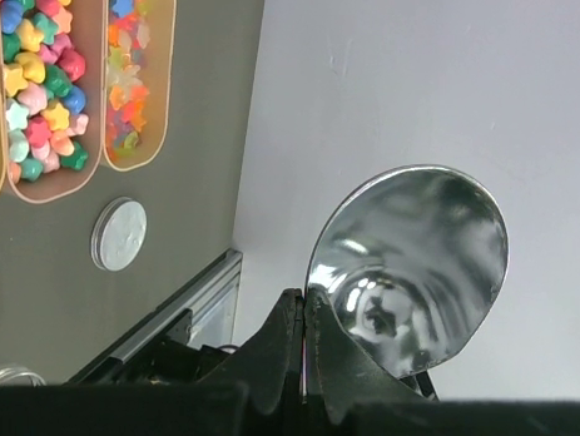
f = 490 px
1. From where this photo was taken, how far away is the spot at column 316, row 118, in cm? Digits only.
86.1
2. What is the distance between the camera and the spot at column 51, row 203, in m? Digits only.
0.456
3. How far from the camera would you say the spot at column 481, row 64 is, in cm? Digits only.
74.7
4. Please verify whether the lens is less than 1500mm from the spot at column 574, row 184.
yes
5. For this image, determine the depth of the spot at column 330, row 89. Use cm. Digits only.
83.8
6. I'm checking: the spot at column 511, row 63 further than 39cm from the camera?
yes
